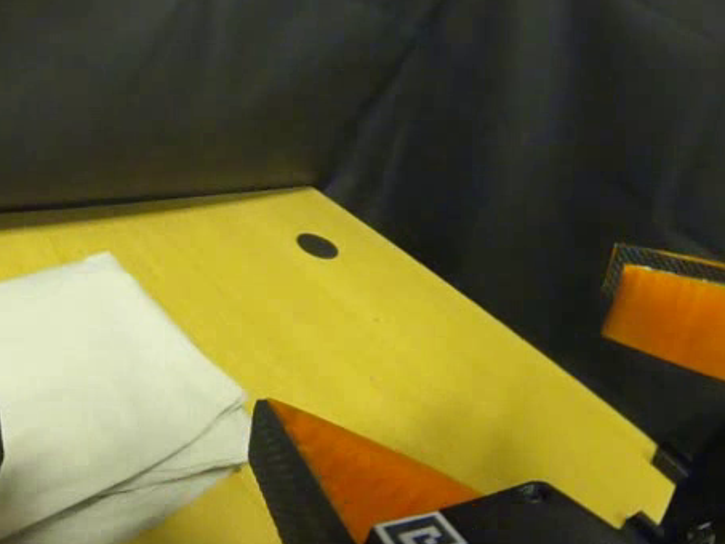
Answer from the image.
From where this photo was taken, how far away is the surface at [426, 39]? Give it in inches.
Depth: 29.0 inches.
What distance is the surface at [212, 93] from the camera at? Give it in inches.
Close to 18.1 inches.
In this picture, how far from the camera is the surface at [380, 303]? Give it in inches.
Close to 21.8 inches.
